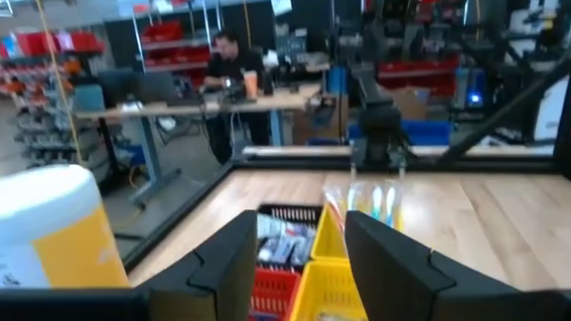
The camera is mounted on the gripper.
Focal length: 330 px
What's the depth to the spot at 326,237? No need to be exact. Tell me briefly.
0.5 metres or so.
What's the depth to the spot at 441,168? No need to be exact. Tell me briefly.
0.7 metres or so.
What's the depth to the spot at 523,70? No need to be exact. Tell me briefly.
2.5 metres or so.
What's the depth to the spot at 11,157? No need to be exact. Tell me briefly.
3.5 metres or so.
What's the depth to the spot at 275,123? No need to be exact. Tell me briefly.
2.5 metres or so.
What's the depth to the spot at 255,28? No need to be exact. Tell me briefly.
4.7 metres or so.
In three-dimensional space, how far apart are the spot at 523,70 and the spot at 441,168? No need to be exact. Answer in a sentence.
The distance is about 2.4 metres.
